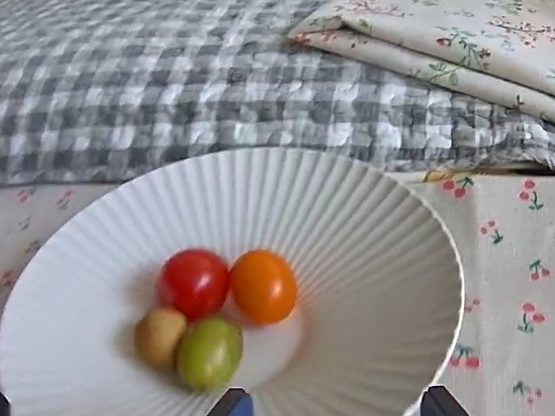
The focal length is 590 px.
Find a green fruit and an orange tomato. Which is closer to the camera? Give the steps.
Green fruit: at (211, 349), depth ~ 24.3 cm
Orange tomato: at (264, 288), depth ~ 26.8 cm
Depths: 24.3 < 26.8
Closer: green fruit
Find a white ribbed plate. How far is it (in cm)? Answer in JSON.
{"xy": [330, 378], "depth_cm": 24.2}
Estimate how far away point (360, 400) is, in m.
0.218
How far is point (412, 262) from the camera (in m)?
0.265
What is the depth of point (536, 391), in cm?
24.4
